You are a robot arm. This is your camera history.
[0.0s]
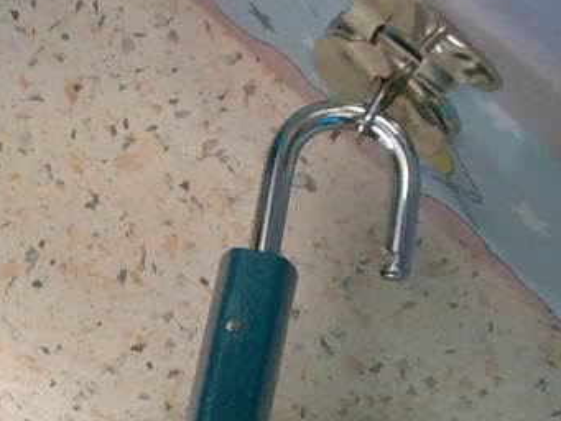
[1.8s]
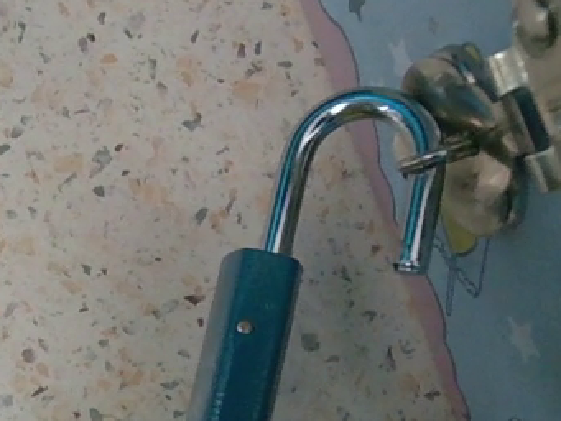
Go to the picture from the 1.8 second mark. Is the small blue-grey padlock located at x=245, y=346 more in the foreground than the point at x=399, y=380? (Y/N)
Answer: Y
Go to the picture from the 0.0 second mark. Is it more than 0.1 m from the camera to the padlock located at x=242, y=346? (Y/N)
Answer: N
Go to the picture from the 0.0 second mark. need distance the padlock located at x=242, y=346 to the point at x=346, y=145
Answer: Around 0.067 m.
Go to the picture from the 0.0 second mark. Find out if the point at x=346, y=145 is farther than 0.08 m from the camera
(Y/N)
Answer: Y
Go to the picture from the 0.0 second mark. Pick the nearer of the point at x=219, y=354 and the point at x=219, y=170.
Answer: Looks like the point at x=219, y=354.
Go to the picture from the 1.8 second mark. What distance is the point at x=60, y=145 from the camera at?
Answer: 0.115 m or so.
